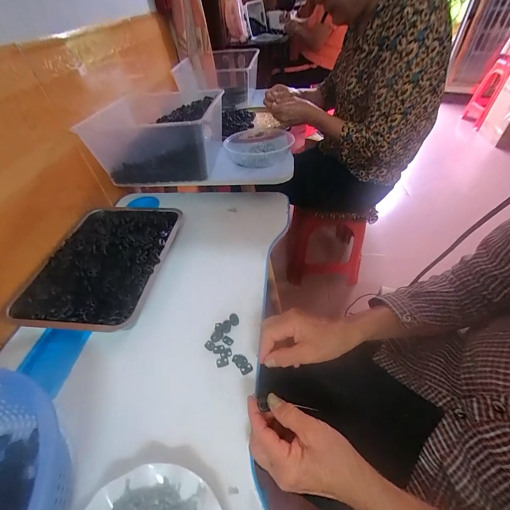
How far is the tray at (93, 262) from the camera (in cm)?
50.6
